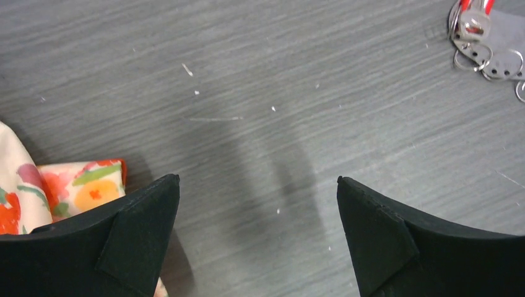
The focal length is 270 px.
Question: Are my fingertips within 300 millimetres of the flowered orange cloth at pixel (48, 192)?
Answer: yes

